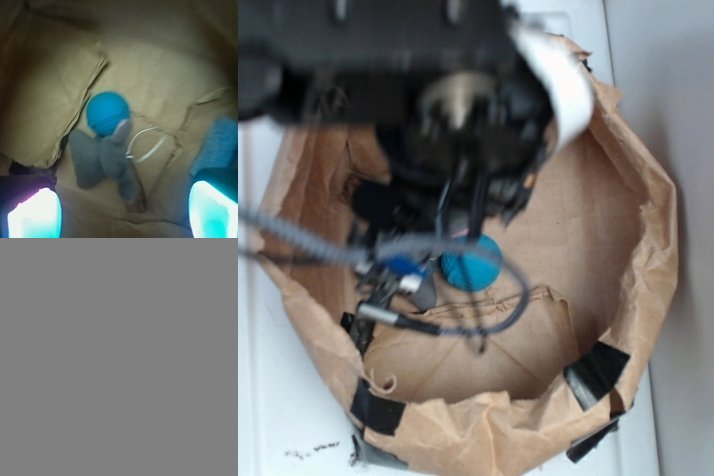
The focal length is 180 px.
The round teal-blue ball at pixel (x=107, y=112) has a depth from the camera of 15cm.
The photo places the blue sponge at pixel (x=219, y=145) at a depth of 16cm.
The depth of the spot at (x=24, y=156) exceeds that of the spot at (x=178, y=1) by 3cm.
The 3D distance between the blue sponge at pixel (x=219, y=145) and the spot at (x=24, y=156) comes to 19cm.
